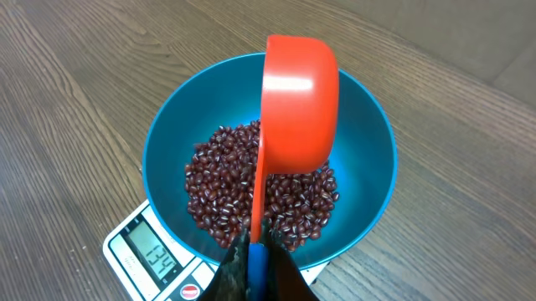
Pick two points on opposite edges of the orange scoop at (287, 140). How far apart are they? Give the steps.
Actual size ≈ 3.0 cm
Edges: (259, 138), (332, 144)
Size in the image = √((332 − 259)² + (144 − 138)²) = 73 px
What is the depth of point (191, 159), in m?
0.235
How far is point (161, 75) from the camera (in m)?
0.362
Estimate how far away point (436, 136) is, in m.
0.299
